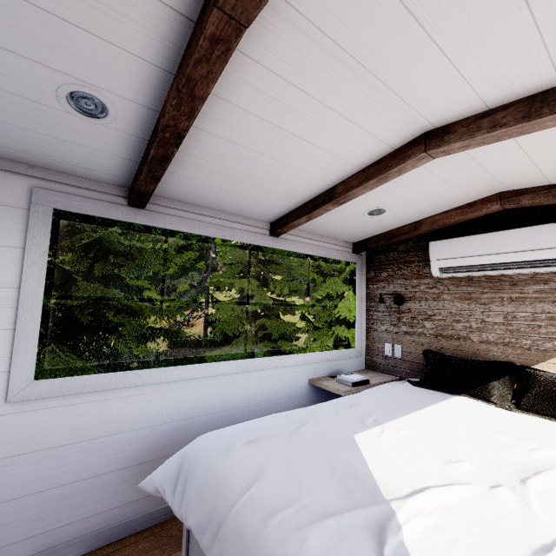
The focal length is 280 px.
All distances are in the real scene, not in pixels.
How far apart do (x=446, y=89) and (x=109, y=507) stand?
2.82 m

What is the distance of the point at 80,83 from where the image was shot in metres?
1.08

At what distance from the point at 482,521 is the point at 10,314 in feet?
7.35

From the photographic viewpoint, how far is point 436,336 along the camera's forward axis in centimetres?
262

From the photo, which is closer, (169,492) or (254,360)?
(169,492)

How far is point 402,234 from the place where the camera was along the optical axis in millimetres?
2713

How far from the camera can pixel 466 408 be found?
1.89 meters

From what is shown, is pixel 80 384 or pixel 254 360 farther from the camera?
pixel 254 360

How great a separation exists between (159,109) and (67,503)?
216 centimetres

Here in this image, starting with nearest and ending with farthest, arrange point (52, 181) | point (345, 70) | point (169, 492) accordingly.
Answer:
point (345, 70) < point (169, 492) < point (52, 181)

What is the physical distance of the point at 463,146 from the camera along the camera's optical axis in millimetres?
1319

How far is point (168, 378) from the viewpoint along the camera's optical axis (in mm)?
1923

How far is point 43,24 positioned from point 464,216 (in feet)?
8.83

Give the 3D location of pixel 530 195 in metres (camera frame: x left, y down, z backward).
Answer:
(-1.78, -0.59, -1.96)

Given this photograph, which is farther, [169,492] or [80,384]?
[80,384]

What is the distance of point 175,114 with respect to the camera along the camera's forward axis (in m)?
1.11

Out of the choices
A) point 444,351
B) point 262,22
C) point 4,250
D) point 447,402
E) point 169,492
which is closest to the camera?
point 262,22

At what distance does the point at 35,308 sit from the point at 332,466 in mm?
1721

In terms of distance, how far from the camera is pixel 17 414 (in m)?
1.48

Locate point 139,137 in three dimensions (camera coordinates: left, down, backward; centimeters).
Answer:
(69, -70, -138)

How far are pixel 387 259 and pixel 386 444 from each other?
2.16 meters

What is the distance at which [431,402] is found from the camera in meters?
1.99

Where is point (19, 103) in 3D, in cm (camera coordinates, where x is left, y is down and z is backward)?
(108, -73, -116)
